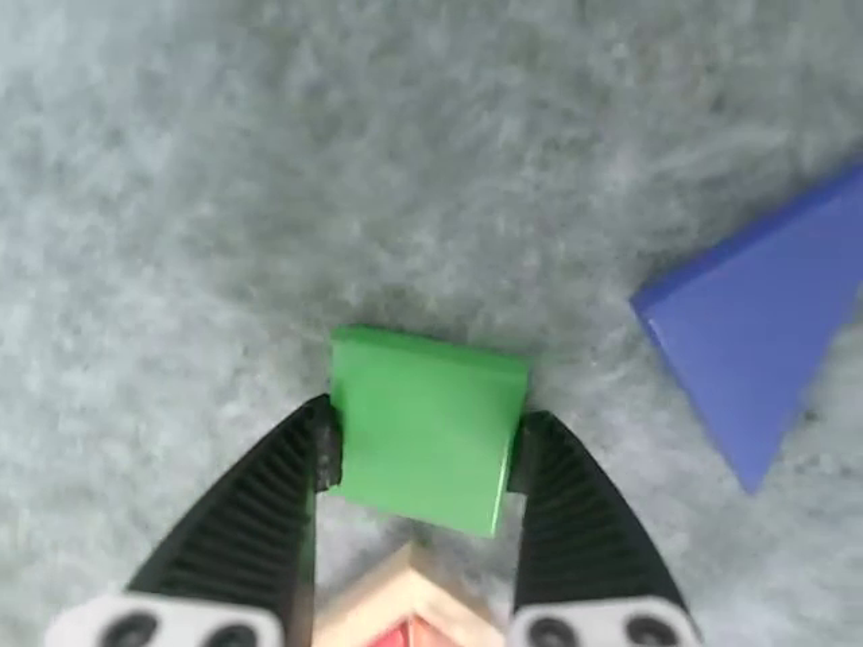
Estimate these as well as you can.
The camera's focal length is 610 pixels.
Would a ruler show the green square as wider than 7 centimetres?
no
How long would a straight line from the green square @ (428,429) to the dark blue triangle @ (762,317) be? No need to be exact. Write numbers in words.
six centimetres
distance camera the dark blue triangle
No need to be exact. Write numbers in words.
ten centimetres
